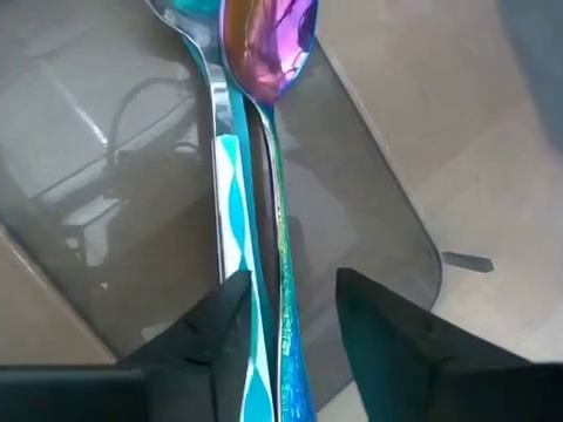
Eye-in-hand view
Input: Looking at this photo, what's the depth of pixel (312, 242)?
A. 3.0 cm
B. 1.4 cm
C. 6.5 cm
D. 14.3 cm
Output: D
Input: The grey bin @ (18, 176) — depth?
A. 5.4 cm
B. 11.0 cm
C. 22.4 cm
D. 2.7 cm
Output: B
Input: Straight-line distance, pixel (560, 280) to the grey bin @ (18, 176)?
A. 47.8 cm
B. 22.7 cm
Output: B
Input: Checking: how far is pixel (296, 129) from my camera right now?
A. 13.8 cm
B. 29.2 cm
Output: A
